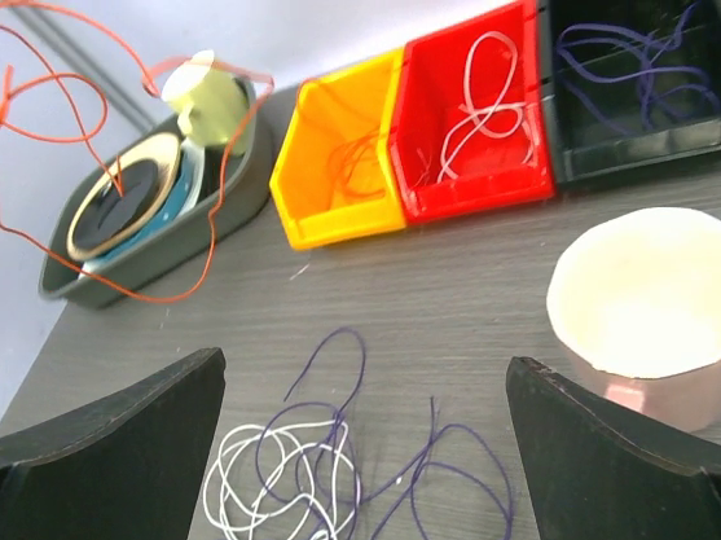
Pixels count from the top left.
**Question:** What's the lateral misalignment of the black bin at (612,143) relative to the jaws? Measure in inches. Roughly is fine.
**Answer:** right by 7 in

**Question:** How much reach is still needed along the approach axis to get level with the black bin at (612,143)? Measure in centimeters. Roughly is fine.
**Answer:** 23 cm

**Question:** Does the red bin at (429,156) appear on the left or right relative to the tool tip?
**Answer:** right

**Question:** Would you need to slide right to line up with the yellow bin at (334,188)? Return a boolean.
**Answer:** false

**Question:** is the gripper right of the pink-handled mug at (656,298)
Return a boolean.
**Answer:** false

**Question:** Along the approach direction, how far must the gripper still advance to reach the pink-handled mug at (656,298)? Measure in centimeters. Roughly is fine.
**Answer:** 9 cm

